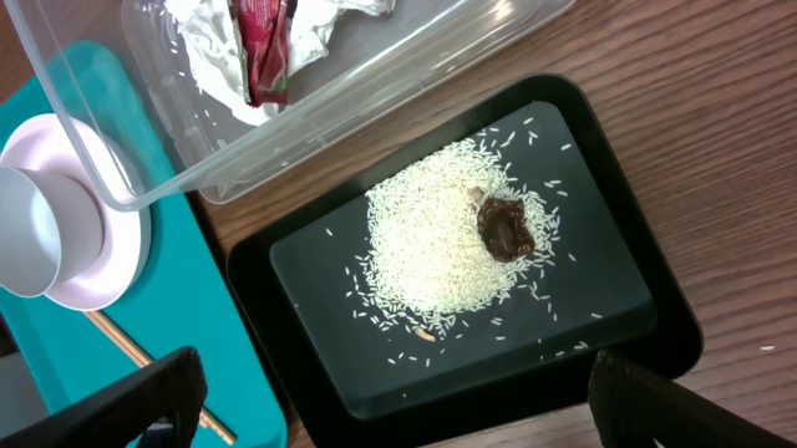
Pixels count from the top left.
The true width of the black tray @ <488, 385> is 27.8 cm.
